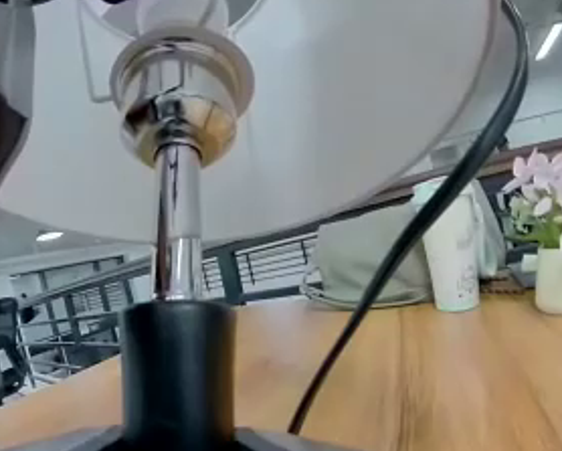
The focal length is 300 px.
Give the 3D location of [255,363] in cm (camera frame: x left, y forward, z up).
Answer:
(2.8, 40.0, -19.0)

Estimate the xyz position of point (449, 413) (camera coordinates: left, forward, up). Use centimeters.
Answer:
(-13.9, 21.0, -13.5)

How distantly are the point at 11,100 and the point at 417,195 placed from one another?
19.73 inches

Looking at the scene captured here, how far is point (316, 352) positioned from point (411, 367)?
0.131 meters

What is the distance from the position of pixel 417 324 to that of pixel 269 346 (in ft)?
0.721

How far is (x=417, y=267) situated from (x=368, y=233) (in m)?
0.108

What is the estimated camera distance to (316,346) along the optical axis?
0.420m

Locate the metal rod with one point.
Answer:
(176, 217)

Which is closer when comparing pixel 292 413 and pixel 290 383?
pixel 292 413

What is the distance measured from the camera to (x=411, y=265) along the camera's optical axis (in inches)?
21.44

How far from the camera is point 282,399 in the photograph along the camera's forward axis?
11.16 inches

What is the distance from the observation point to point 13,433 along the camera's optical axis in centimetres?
22.0

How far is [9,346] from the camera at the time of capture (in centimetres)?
144.0

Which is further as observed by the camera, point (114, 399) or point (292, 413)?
point (114, 399)

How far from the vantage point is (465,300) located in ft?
1.449

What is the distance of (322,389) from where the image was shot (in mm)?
292

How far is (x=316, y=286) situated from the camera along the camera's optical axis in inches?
25.49
